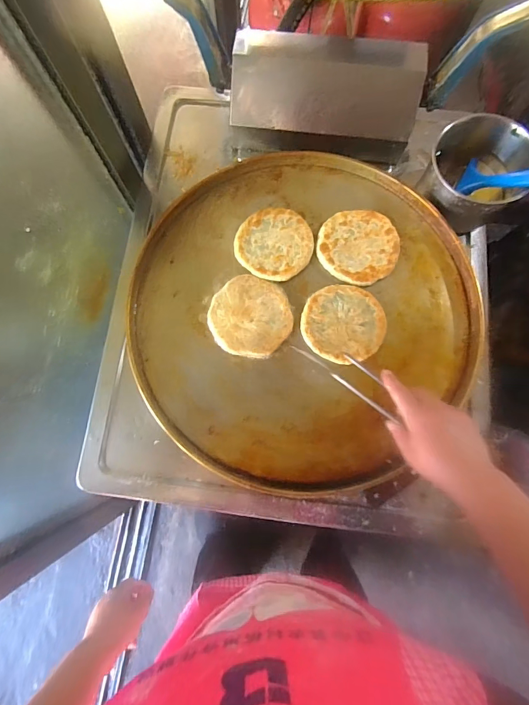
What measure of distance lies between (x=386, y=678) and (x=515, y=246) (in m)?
1.26

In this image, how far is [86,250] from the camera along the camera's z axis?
0.59 metres

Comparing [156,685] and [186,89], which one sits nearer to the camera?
[156,685]

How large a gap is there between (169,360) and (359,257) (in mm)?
333

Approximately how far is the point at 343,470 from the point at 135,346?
35.5cm

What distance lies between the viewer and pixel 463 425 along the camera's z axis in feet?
1.50

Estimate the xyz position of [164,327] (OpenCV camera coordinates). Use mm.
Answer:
(-155, -41, 596)

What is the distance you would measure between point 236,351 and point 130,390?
0.610 ft

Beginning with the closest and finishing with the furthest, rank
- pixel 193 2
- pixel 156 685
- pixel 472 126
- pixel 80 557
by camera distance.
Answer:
pixel 156 685, pixel 193 2, pixel 472 126, pixel 80 557

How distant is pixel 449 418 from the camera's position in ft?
1.52

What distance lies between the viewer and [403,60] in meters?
0.56

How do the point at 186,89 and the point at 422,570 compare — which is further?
the point at 422,570

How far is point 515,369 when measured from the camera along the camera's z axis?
1.28 m

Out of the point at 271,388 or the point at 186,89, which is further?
the point at 186,89

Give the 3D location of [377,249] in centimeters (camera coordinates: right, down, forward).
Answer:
(17.7, -16.6, 60.6)

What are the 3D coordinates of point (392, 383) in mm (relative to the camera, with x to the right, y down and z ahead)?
(162, 36, 505)

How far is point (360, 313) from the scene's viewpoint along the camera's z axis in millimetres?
594

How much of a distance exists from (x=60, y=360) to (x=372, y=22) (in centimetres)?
122.4

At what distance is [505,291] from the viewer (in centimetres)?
126.0

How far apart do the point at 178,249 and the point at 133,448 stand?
319 mm

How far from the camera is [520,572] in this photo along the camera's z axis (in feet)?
1.21

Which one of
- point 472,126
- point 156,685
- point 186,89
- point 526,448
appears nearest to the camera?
point 156,685

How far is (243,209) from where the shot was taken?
63.1 centimetres
